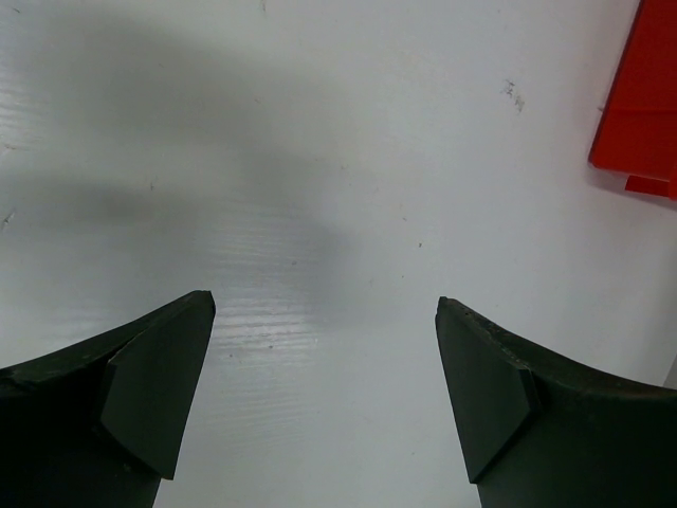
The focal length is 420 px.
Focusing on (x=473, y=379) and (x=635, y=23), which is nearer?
(x=473, y=379)

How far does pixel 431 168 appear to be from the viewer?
0.806ft

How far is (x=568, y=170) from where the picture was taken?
32.3cm

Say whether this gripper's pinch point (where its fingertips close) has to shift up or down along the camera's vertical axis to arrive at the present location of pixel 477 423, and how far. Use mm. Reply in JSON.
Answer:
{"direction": "down", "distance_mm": 25}

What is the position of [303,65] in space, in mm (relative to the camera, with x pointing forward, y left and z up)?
(187, 16, 87)

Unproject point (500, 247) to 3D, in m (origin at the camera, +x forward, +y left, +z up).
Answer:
(0.306, -0.120, 0.008)

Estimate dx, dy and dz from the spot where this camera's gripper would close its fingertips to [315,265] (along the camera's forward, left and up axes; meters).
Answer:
(0.073, 0.006, 0.013)

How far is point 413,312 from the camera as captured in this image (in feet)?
0.90

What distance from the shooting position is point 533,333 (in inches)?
14.57

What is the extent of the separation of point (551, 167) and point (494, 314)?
120 mm

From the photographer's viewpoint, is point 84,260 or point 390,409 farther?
point 390,409

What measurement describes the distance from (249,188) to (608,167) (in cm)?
28.8

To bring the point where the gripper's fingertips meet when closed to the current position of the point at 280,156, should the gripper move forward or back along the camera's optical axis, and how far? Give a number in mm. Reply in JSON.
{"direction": "forward", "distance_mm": 44}

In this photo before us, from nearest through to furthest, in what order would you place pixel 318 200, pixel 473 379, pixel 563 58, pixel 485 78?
1. pixel 473 379
2. pixel 318 200
3. pixel 485 78
4. pixel 563 58

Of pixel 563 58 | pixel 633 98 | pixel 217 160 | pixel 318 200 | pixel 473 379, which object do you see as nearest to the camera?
pixel 473 379

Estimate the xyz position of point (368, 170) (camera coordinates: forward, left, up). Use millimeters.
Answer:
(223, -16, 47)

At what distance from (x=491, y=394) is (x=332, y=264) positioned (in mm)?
142

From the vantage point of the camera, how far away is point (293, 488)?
0.27 metres

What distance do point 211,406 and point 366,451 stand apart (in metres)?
0.13

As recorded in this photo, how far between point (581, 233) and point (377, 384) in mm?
231

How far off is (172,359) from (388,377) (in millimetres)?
193

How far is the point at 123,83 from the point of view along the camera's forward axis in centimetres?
15.2

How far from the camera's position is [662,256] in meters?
0.48

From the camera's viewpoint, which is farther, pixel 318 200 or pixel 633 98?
pixel 633 98

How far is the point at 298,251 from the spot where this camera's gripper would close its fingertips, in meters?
0.07

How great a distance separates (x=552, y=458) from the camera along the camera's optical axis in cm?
6.8

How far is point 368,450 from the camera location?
0.29m
